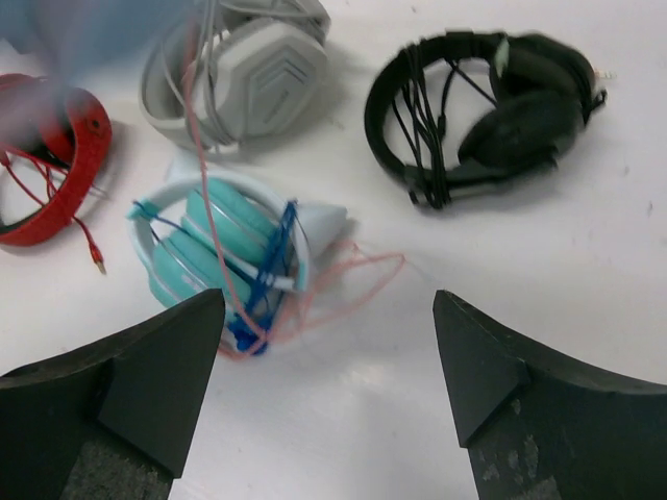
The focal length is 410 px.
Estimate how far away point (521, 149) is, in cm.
29.8
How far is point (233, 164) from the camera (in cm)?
42.0
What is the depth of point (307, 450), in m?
0.31
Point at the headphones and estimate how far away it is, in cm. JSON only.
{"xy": [543, 82], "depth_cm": 30.7}
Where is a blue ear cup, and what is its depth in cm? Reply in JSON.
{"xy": [244, 228], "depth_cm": 31.2}
